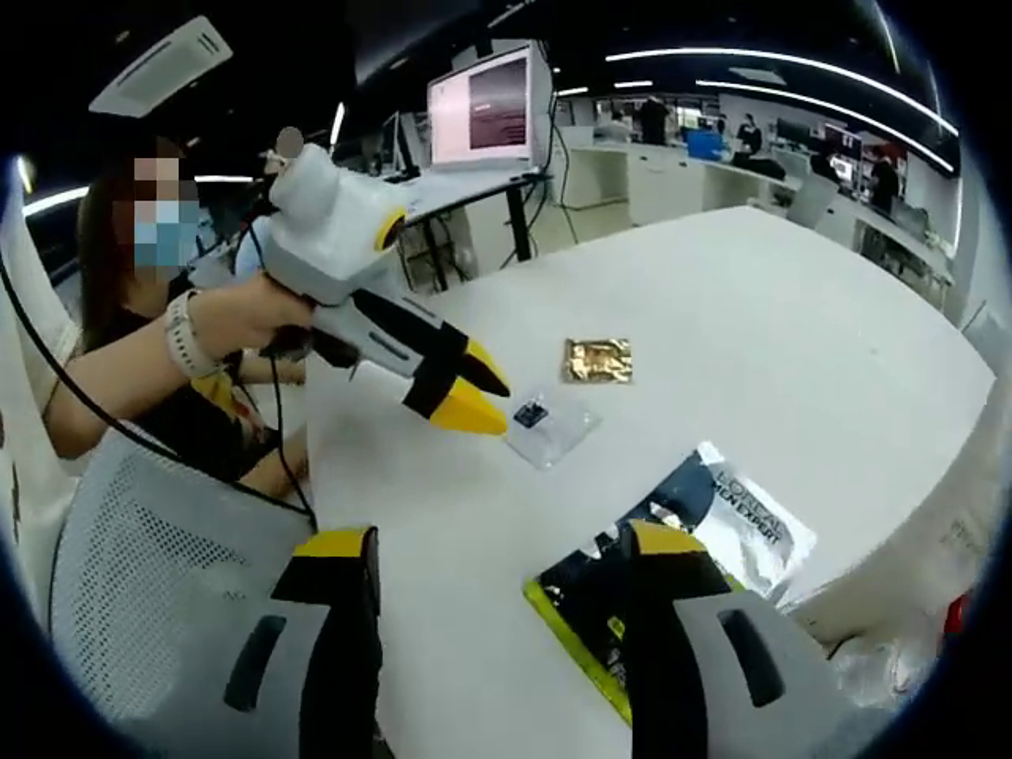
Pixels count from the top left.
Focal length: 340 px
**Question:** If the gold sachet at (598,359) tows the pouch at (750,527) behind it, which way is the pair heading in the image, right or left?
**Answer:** Left.

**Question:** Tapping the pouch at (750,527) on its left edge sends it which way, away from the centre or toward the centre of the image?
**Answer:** Away from the centre.

